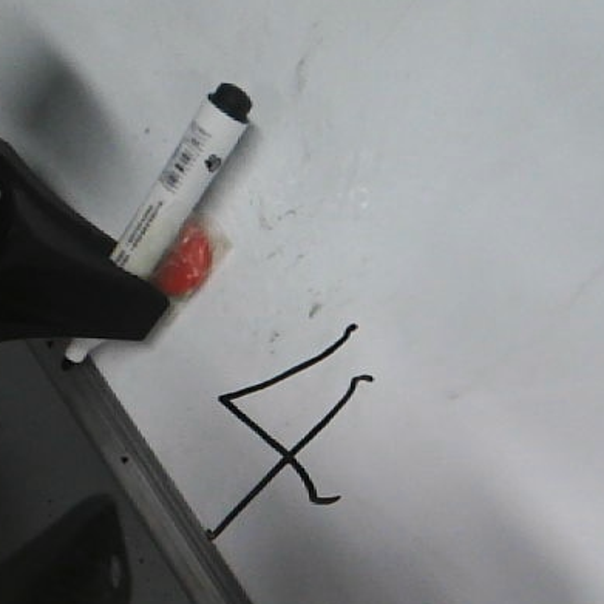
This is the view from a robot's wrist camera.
Query: vertical offset of the white marker at (220, 122) from the tool axis in the end effector's frame (centimeters)? Leave out the unit. Positive means down.
Result: -4.9
Query: Would the hand remain short of the white marker at (220, 122) following a 10 centimeters forward move along its axis? Reply YES or NO.
Result: YES
Query: gripper has to go left to reach the white marker at (220, 122)? Reply YES or NO.
Result: YES
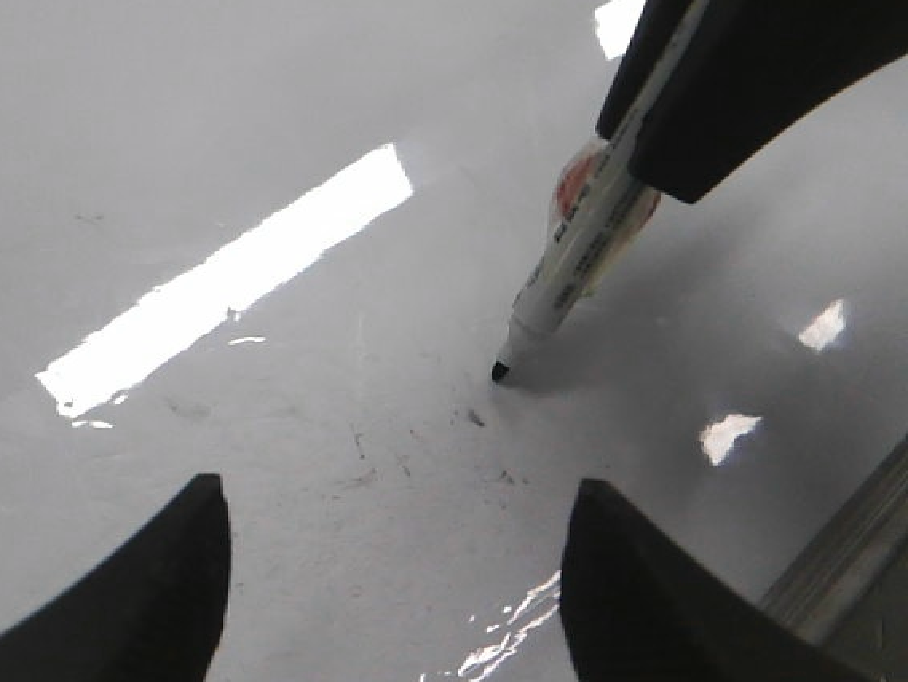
Query: vertical offset of the white marker at (600, 205) from the tool axis in the end effector's frame (centimeters)? Leave out the unit. Use signs: + is down.
Result: -2.5
Query: Would the hand remain short of the white marker at (600, 205) following a 5 centimeters forward move along its axis? Reply YES or NO.
Result: YES
Query: gripper has to go left to reach the white marker at (600, 205)? Reply YES or NO.
Result: NO
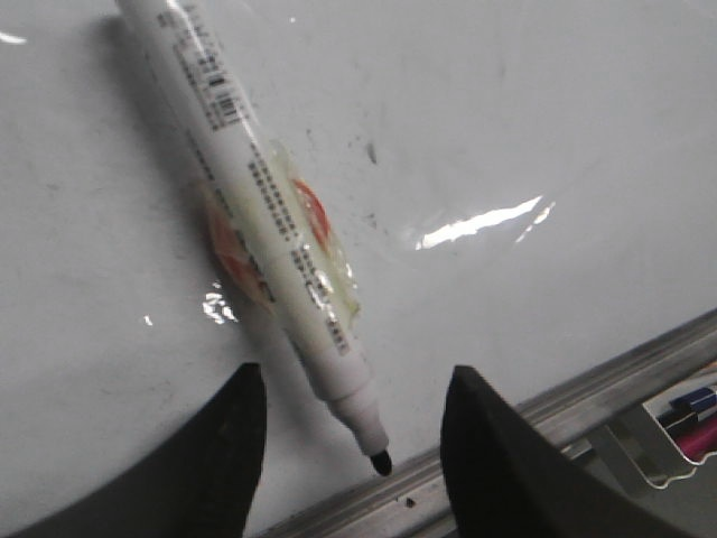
Query: vertical offset of the white marker at (275, 243) from the tool axis in the end effector's frame (centimeters)? Leave out the unit. Positive means down.
Result: -2.9
Query: Would the hand remain short of the white marker at (275, 243) following a 0.81 centimeters forward move along its axis? Reply YES or NO.
Result: YES
Query: gripper has to go left to reach the white marker at (275, 243)? Reply YES or NO.
Result: YES
